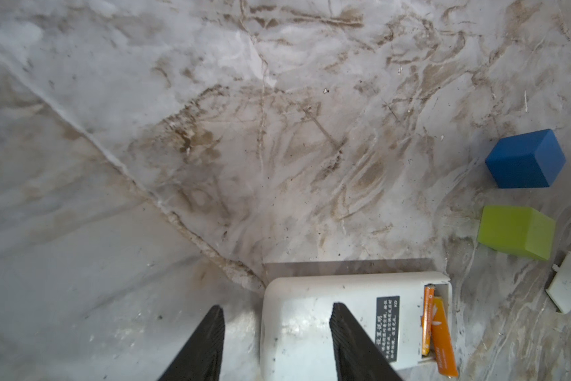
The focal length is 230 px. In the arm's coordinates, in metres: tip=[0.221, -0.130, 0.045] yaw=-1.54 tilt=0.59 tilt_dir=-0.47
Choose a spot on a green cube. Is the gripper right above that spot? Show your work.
Green cube: pixel (516, 229)
Spot straight below the gripper: (254, 287)
Error right in the picture: about 0.188 m
Error up in the picture: about 0.027 m
Picture right, in the arm's axes = (cos(yaw), sin(yaw)) = (cos(-1.54), sin(-1.54)) = (0.031, -1.000)
Picture up, in the arm's axes = (-sin(yaw), cos(yaw)) = (1.000, 0.031)
Move = error right * picture right + error up * picture up = 0.188 * (0.031, -1.000) + 0.027 * (1.000, 0.031) = (0.033, -0.187) m
Goal = tip + move = (0.221, -0.130) + (0.033, -0.187) = (0.254, -0.317) m
Length of the move = sqrt(0.033^2 + (-0.187)^2) = 0.190 m
Lined up (within 0.02 m)? 0.190 >= 0.02, so no
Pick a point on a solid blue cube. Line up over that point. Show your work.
Solid blue cube: pixel (525, 160)
Spot straight below the gripper: (254, 287)
Error right in the picture: about 0.197 m
Error up in the picture: about 0.075 m
Picture right, in the arm's axes = (cos(yaw), sin(yaw)) = (cos(-1.54), sin(-1.54)) = (0.031, -1.000)
Picture up, in the arm's axes = (-sin(yaw), cos(yaw)) = (1.000, 0.031)
Move = error right * picture right + error up * picture up = 0.197 * (0.031, -1.000) + 0.075 * (1.000, 0.031) = (0.081, -0.195) m
Goal = tip + move = (0.221, -0.130) + (0.081, -0.195) = (0.302, -0.325) m
Length of the move = sqrt(0.081^2 + (-0.195)^2) = 0.211 m
Lined up already (within 0.02 m)? 0.211 >= 0.02, so no
